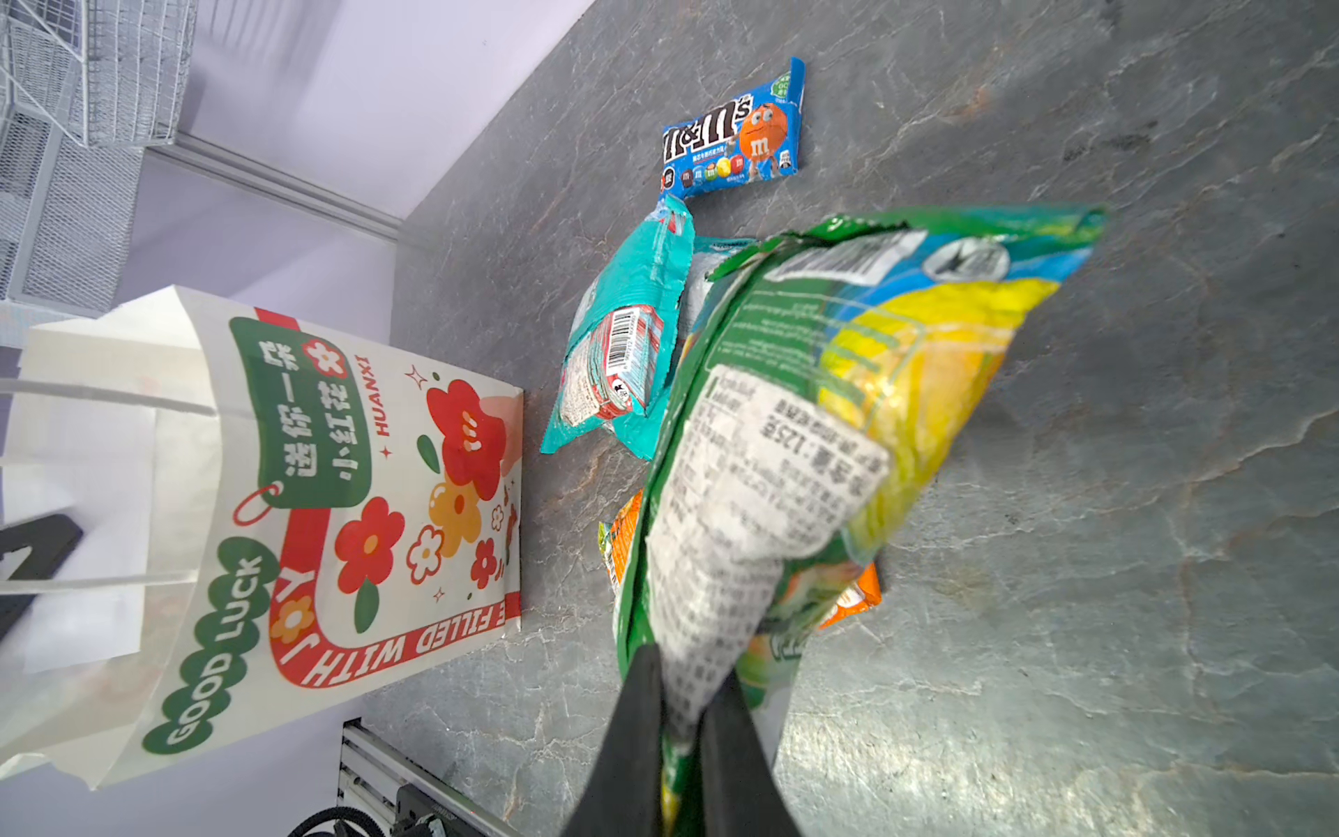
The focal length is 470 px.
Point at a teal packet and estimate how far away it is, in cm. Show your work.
Pixel: (625, 323)
Edge pixels: (603, 425), (662, 195)
Apparent size = √((662 − 603)² + (425 − 195)²) = 237 px
True size ≈ 13.6 cm
Distance = focal length × true size ÷ apparent size = 470 × 13.6 ÷ 237 = 27.0 cm
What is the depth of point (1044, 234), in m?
0.07
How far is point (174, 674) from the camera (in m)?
0.18
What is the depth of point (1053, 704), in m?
0.18
